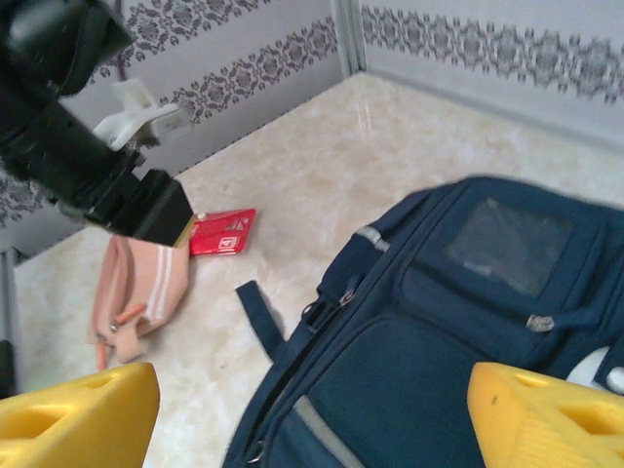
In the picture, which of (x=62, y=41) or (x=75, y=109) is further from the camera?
(x=75, y=109)

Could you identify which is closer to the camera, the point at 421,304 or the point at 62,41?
the point at 62,41

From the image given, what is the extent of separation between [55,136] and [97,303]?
0.858 ft

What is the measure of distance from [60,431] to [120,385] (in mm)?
16

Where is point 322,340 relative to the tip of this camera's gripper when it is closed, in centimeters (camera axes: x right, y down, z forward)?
(0.7, 4.5, 20.8)

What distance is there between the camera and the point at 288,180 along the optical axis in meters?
0.578

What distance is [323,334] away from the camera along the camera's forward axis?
0.307m

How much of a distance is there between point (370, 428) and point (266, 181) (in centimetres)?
42.0

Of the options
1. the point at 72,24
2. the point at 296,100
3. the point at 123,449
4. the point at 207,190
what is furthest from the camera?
the point at 296,100

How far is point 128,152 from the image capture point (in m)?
0.296

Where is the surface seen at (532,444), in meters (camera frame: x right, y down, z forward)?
(0.040, 0.037, 0.069)

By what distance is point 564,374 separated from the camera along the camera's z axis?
250 millimetres

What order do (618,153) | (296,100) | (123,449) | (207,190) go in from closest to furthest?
(123,449), (618,153), (207,190), (296,100)

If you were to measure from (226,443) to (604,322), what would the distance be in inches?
12.29

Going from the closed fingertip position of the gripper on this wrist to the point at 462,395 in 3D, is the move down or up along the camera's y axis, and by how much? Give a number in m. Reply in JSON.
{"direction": "down", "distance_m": 0.066}

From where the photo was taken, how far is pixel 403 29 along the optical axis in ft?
2.221

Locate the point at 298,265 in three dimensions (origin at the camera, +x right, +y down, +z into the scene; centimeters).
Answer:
(-1.6, 3.3, 45.7)

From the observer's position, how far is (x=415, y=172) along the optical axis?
523mm

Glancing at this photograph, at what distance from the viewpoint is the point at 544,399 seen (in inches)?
2.80

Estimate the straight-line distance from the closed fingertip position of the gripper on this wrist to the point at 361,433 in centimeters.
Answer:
17.2

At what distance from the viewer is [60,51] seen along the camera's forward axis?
0.748 ft

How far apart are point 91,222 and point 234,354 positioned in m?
0.189

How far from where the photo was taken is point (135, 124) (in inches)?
11.96

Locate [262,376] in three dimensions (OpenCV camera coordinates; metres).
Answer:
(-0.048, 0.134, 0.370)

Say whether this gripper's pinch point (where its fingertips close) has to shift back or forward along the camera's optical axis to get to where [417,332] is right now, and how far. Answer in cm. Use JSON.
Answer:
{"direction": "forward", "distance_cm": 18.4}

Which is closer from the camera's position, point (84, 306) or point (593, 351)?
point (593, 351)

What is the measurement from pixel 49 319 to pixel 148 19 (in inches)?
18.05
